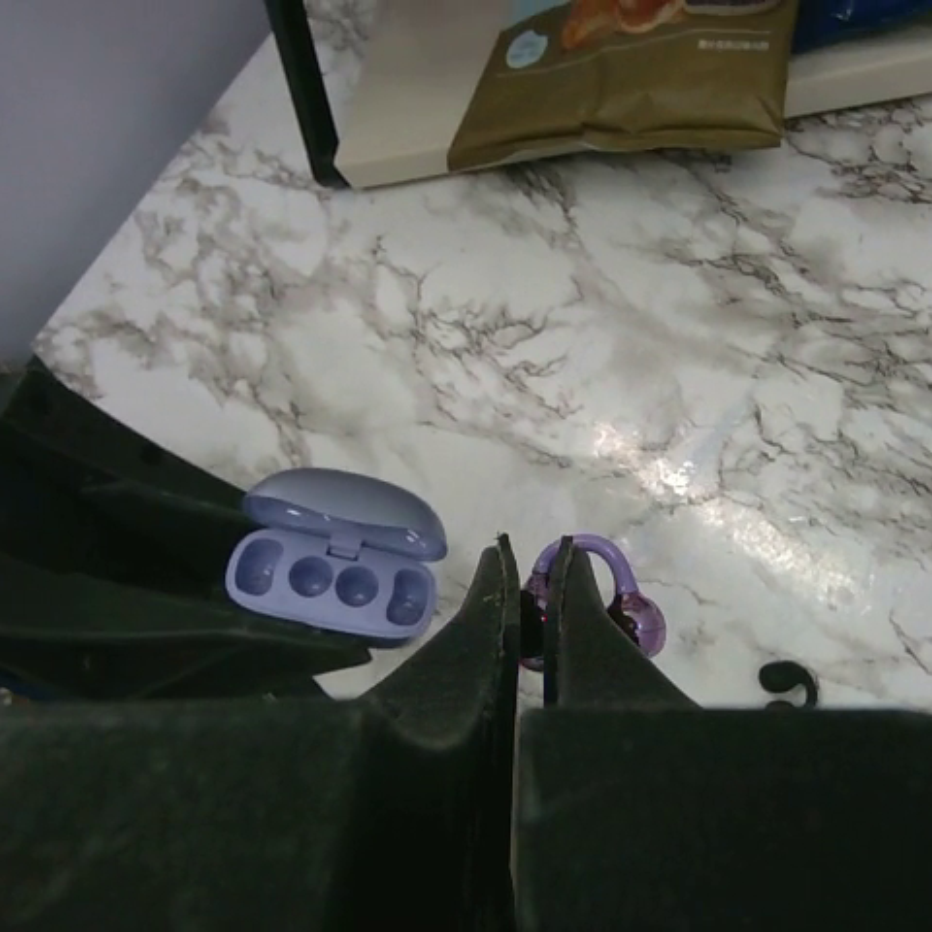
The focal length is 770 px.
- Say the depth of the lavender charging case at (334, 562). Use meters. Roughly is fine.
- 0.24 m
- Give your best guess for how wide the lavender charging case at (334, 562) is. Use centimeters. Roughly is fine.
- 6 cm
